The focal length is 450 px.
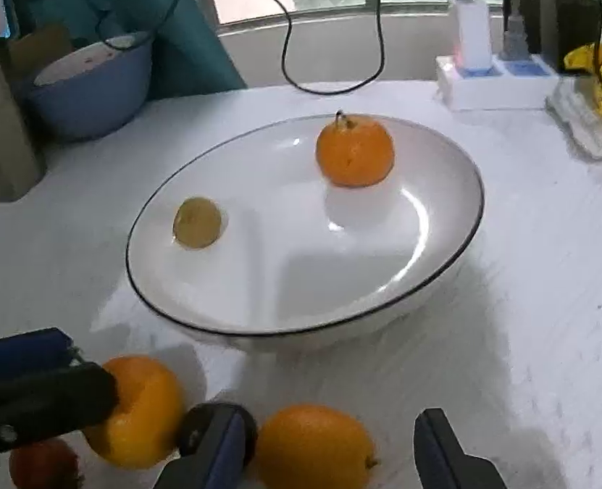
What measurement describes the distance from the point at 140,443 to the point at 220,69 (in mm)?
394

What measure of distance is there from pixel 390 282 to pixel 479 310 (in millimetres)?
40

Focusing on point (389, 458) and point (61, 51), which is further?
point (61, 51)

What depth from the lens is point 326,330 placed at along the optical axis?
5.79 inches

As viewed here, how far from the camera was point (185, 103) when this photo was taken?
45.0 cm

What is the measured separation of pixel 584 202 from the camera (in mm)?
211

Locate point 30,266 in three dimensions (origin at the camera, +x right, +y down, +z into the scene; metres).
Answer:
(-0.193, 0.010, 0.276)

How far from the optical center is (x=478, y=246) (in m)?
0.20

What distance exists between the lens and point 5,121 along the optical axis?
335 mm

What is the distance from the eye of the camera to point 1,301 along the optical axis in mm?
254

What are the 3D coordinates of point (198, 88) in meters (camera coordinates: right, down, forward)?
(-0.111, -0.171, 0.458)

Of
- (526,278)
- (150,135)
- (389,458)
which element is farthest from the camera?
(150,135)

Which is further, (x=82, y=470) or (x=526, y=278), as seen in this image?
(x=526, y=278)

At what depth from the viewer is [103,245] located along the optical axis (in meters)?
0.27

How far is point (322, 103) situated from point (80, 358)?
0.29 metres

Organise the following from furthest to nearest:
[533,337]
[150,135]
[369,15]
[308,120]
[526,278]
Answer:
[369,15]
[150,135]
[308,120]
[526,278]
[533,337]

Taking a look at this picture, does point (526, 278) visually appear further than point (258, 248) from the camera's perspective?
No

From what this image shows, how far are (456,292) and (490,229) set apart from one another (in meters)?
0.05

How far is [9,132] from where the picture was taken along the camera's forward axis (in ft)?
1.13

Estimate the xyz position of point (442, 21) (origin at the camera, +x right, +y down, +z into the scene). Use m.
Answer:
(0.543, -0.906, 1.559)

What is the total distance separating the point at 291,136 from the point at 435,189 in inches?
4.04

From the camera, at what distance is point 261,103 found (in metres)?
0.40
